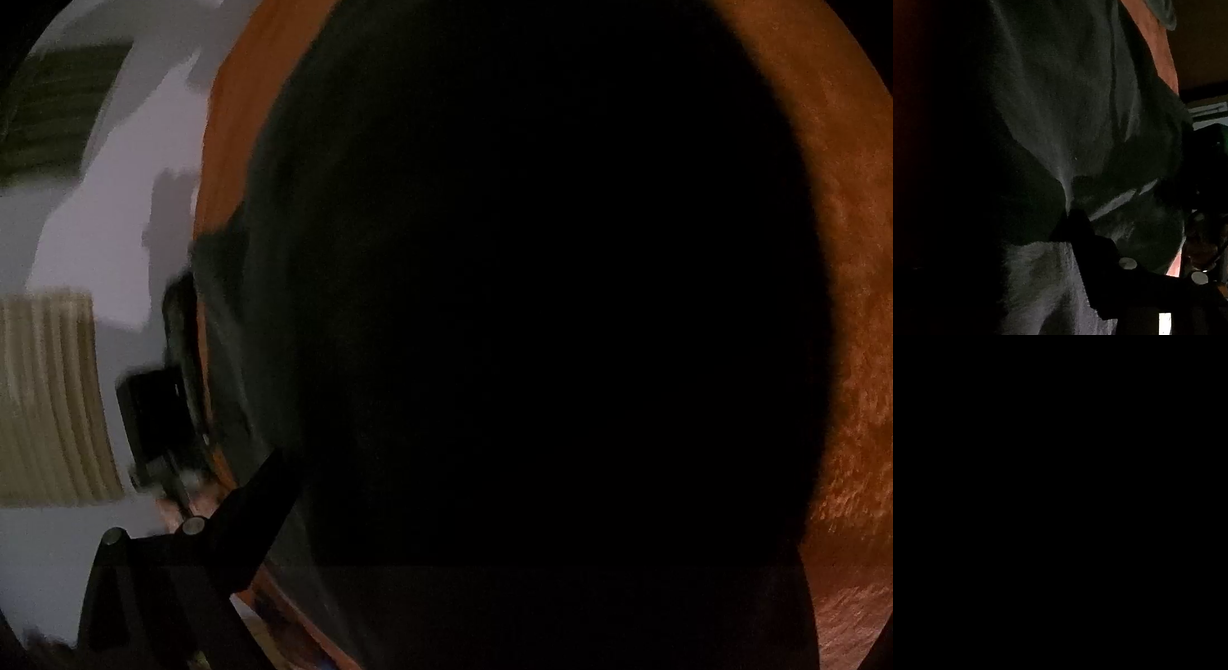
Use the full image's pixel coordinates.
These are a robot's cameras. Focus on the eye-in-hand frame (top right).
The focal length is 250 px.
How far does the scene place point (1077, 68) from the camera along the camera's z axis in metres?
0.155

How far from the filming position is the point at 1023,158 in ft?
0.338

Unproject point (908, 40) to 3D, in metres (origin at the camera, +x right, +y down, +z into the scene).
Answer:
(-0.082, -0.070, 0.108)

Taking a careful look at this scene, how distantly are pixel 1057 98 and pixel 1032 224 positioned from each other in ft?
0.243

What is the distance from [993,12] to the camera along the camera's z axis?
0.318 ft

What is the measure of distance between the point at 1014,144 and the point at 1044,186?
2.3cm

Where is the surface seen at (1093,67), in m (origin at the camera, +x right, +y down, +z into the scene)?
(0.025, -0.069, 0.168)

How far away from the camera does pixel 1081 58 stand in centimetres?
15.7

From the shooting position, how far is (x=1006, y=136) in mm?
99

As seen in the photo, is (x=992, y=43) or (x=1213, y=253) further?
(x=1213, y=253)

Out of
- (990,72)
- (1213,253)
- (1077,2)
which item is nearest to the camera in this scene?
(990,72)

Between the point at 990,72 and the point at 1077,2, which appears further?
the point at 1077,2

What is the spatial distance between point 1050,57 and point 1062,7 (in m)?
0.040

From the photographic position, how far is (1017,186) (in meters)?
0.101

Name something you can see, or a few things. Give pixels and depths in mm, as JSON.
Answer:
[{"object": "dark garment", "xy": [1042, 66], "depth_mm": 131}]

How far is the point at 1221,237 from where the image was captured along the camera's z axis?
0.252 meters

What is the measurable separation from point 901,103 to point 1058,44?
0.097m

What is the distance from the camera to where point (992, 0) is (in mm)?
98
